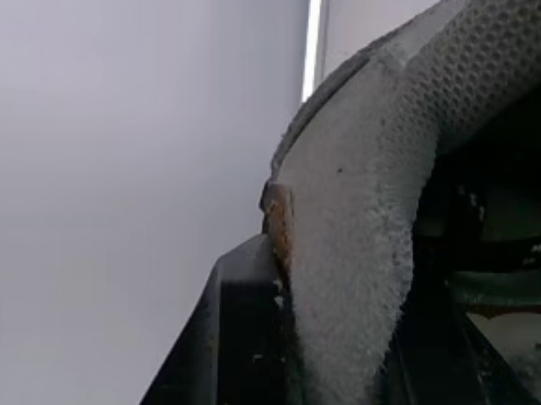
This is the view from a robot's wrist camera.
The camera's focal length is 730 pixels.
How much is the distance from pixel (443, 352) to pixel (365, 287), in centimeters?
1 centimeter

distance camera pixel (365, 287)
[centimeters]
7 centimeters

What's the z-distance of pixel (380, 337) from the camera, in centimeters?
7 centimeters

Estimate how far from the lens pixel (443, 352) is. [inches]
3 inches

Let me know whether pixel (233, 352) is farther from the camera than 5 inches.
No

